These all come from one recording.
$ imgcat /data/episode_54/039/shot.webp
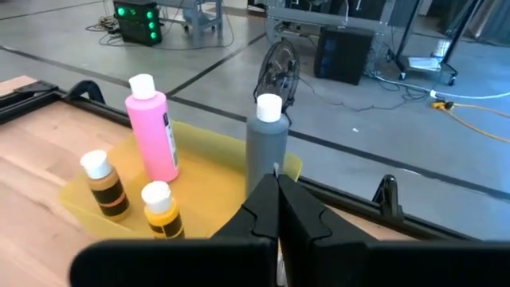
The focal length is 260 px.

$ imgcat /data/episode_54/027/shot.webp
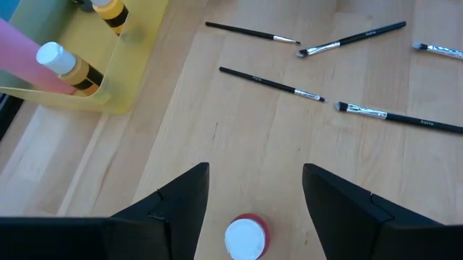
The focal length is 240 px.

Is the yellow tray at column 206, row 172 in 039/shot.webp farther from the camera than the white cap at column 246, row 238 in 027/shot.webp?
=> Yes
